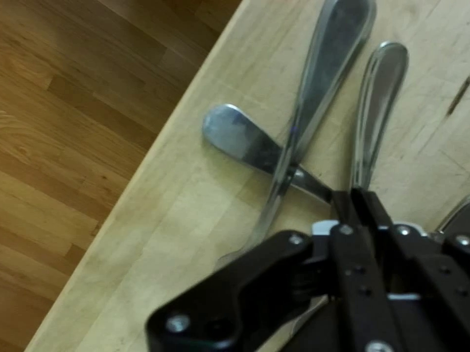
Width across the metal handle located at x=377, y=103, please. (Unit: centimeters)
Something like 1.5cm.
Let me know the length of the metal handle located at x=377, y=103. (Unit: centimeters)
Maybe 6.4cm.
Find the depth of the light wooden table located at x=167, y=234. (Unit: centimeters)
Approximately 17.8cm.
What distance is there between the light wooden table located at x=167, y=234 and the longer handle located at x=321, y=82, in centimeters?
~10.4cm
Depth estimate for the metal handle located at x=377, y=103, please. (Unit: centimeters)
Approximately 15.9cm.
